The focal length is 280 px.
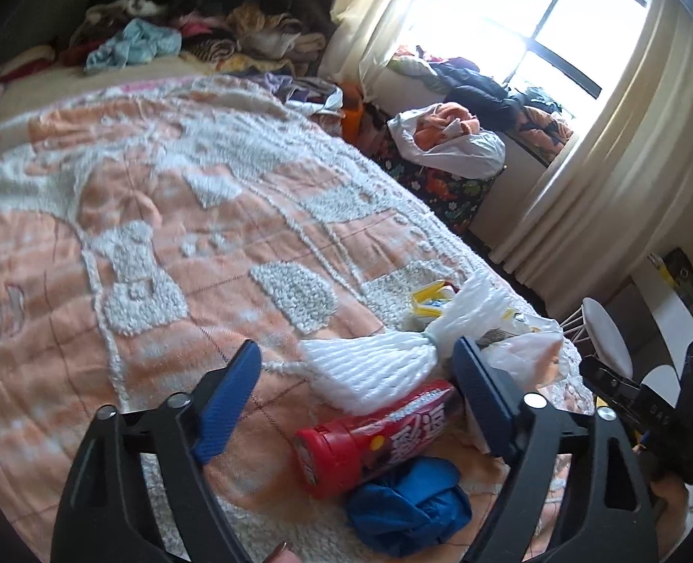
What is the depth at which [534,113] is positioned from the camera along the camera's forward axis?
3.184 ft

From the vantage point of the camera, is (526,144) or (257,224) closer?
(257,224)

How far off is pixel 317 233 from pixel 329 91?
122.7cm

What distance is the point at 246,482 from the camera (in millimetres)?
97

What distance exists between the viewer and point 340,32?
1.139 meters

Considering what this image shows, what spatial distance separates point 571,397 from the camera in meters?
0.236

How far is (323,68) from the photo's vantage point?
1268 millimetres

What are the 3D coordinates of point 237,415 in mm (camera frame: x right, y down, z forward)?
(-37, 46, 84)

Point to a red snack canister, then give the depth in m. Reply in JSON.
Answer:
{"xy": [368, 444], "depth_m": 0.101}

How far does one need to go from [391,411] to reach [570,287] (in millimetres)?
1442

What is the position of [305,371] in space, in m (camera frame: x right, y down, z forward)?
(-0.022, 0.048, 0.146)

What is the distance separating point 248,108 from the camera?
0.379 m

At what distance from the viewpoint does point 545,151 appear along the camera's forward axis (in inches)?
39.17

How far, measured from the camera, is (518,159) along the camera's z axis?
1075 millimetres

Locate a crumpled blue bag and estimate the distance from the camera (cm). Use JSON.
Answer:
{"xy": [409, 508], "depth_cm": 9.2}

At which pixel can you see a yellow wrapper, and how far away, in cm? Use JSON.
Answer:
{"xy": [432, 297], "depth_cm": 22.2}

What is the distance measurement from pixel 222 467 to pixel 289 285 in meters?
0.119

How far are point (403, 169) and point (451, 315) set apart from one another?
3.264 ft

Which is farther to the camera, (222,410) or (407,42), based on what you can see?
(407,42)

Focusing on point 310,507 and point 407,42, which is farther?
point 407,42

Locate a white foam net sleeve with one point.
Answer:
(377,370)
